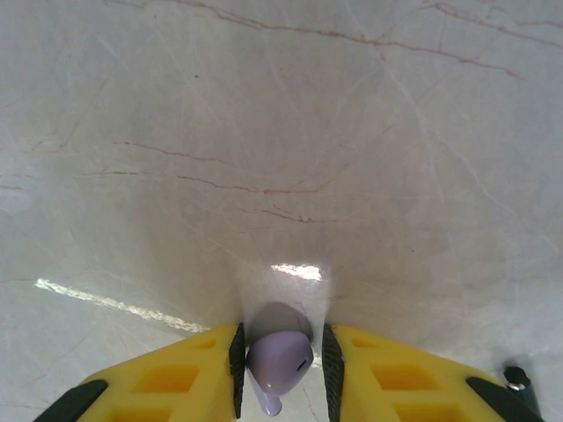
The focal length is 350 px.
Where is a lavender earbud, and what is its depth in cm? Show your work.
Pixel: (280, 358)
Endpoints: (248, 349), (298, 382)
Apparent span = √((298 − 248)² + (382 − 349)²) = 60 px
True span ≈ 1.5 cm
Distance = focal length × true span / apparent span = 350 × 1.5 / 60 = 8.8 cm
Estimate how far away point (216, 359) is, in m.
0.070
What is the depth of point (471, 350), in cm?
9.1
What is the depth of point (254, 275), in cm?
8.4
